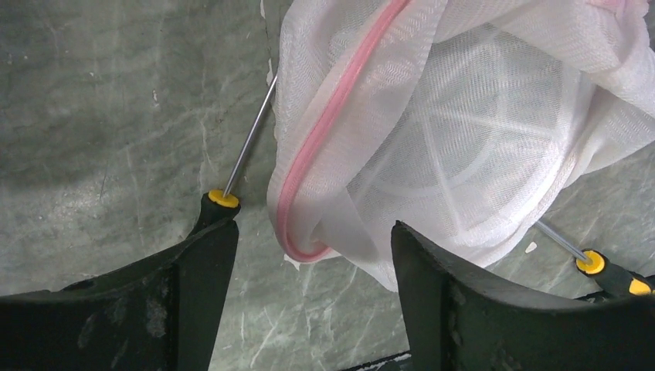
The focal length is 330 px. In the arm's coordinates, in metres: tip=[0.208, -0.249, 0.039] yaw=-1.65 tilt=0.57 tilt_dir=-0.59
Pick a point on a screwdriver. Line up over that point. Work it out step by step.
Screwdriver: at (619, 281)
Going straight down, the gripper lands at: (313, 226)
Gap right in the picture ≈ 0.248 m
Gap up in the picture ≈ -0.090 m
Picture right, in the arm's axes = (cos(yaw), sin(yaw)) = (cos(-1.65), sin(-1.65)) = (-0.079, -0.997)
Picture up, in the arm's axes = (-sin(yaw), cos(yaw)) = (0.997, -0.079)
Move = gap right · picture right + gap up · picture up = 0.248 · (-0.079, -0.997) + (-0.090) · (0.997, -0.079) = (-0.109, -0.240) m
New position = tip + move = (0.208, -0.249) + (-0.109, -0.240) = (0.099, -0.489) m
Distance to move = √((-0.109)² + (-0.240)²) = 0.264 m
Lined up before the move (within 0.02 m)? 0.264 ≥ 0.02, so no
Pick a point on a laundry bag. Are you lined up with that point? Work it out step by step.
Laundry bag: at (456, 102)
Going straight down, the gripper lands at: (313, 226)
Gap right in the picture ≈ 0.085 m
Gap up in the picture ≈ 0.048 m
Picture right, in the arm's axes = (cos(yaw), sin(yaw)) = (cos(-1.65), sin(-1.65)) = (-0.079, -0.997)
Picture up, in the arm's axes = (-sin(yaw), cos(yaw)) = (0.997, -0.079)
Move = gap right · picture right + gap up · picture up = 0.085 · (-0.079, -0.997) + 0.048 · (0.997, -0.079) = (0.041, -0.089) m
New position = tip + move = (0.208, -0.249) + (0.041, -0.089) = (0.249, -0.338) m
Distance to move = √(0.041² + (-0.089)²) = 0.098 m
Lined up (within 0.02 m)? 0.098 ≥ 0.02, so no
